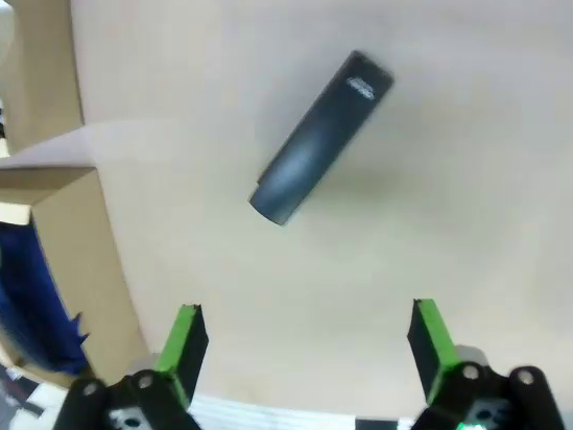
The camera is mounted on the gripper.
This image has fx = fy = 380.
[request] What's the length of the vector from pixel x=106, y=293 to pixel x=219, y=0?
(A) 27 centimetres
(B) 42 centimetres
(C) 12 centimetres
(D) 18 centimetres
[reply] A
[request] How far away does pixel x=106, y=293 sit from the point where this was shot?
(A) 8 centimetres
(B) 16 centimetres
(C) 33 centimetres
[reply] C
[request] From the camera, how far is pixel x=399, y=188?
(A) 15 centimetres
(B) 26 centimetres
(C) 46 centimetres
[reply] B
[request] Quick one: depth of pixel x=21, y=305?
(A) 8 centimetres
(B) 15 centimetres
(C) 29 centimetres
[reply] C
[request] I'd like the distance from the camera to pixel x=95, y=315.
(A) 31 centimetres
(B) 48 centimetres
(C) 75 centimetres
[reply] A
